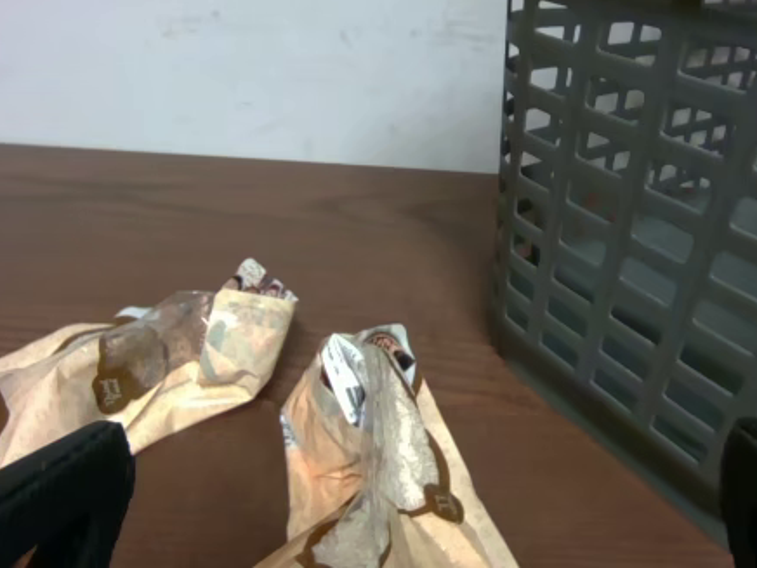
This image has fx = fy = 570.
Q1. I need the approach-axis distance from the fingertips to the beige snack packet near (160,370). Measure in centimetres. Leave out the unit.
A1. 17.2

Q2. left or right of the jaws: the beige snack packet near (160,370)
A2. left

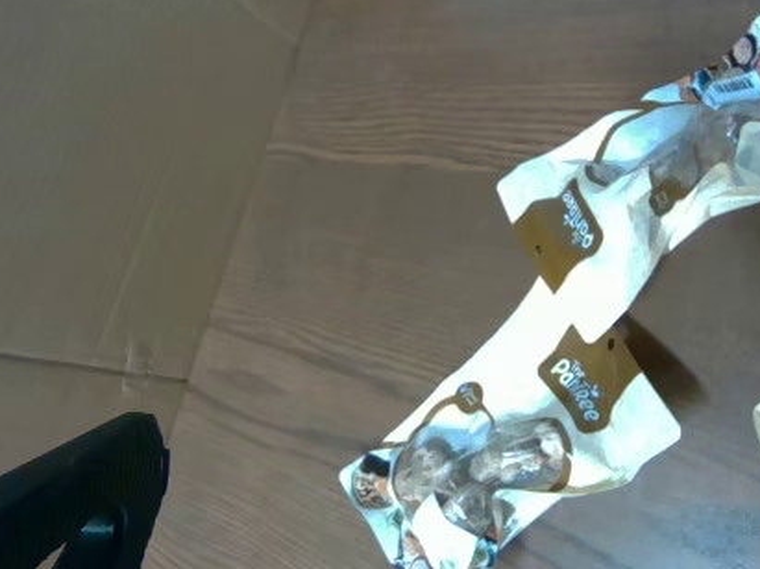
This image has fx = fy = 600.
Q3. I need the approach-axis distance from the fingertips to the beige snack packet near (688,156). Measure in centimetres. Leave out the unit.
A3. 30.2

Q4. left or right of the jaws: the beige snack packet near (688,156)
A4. right

